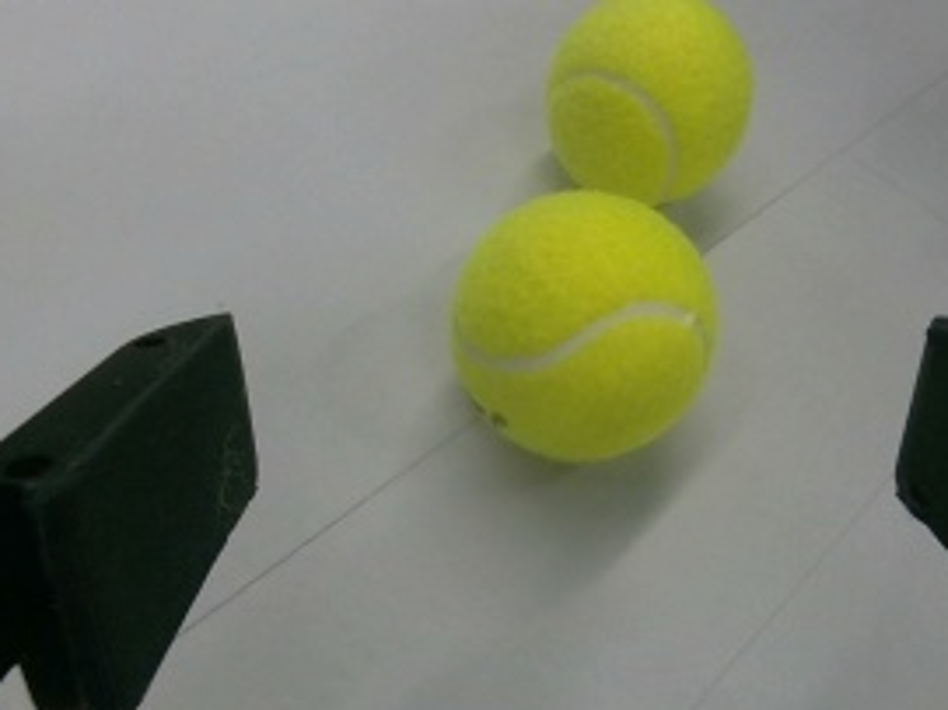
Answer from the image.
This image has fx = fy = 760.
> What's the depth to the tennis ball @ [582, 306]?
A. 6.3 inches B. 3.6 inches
A
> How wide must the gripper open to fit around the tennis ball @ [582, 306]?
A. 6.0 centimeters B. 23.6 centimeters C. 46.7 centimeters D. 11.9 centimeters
A
